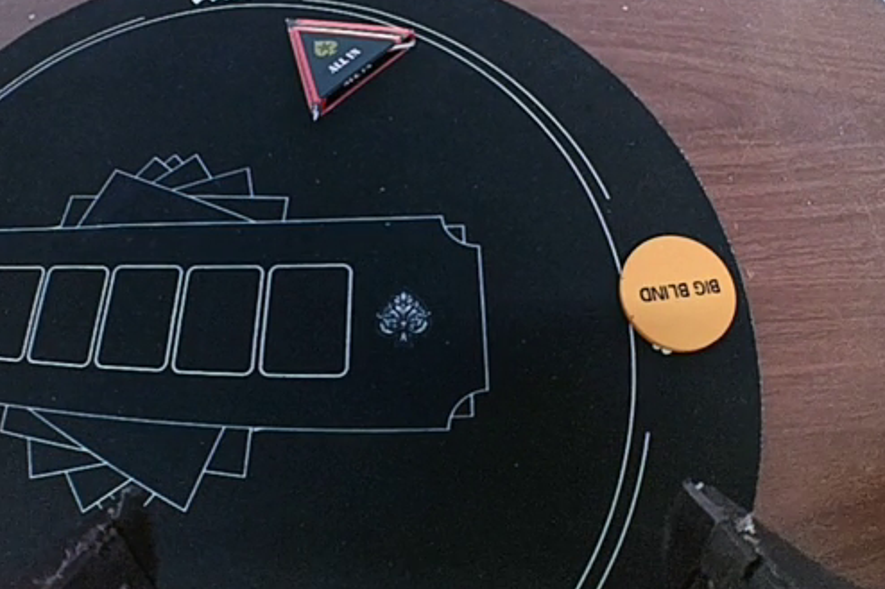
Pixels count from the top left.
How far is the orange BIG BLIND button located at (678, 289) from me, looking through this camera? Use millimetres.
217

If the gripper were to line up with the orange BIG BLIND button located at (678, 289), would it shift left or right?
right

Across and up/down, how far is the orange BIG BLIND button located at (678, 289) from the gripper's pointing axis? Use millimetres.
102 right; 27 down

